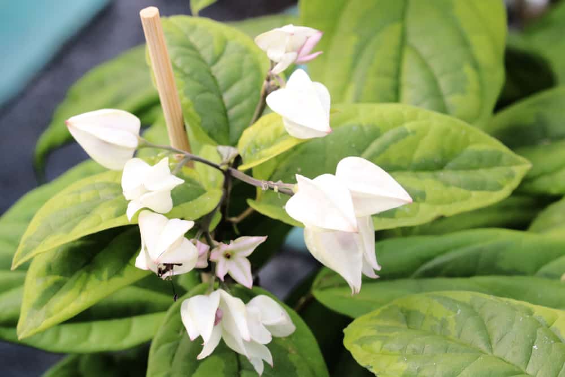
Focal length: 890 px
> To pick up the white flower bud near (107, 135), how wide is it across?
17 mm
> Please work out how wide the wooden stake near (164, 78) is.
5 mm
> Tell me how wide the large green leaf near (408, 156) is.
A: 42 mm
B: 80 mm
A
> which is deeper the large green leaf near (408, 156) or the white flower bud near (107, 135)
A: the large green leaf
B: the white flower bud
A
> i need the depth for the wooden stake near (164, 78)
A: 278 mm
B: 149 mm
A
